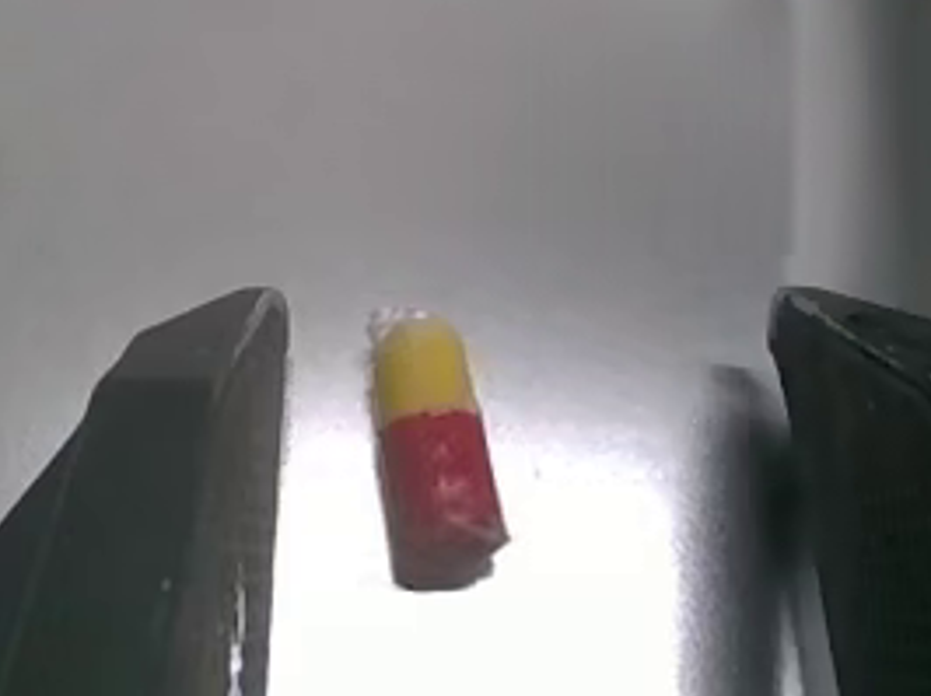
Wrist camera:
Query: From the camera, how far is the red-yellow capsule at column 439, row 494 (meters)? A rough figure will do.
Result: Approx. 0.10m
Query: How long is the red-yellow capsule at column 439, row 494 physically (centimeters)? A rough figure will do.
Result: Approx. 2cm
